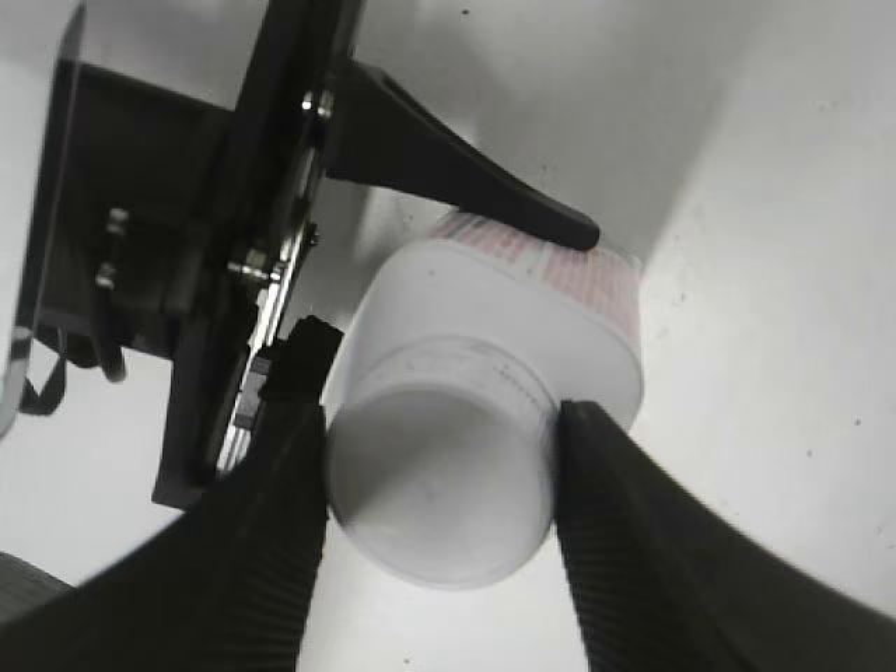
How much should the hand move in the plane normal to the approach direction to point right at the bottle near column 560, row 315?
2.1 cm to the right, then 2.3 cm up
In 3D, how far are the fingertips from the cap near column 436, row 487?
about 1.9 cm
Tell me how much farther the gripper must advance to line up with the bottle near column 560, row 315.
about 0.9 cm
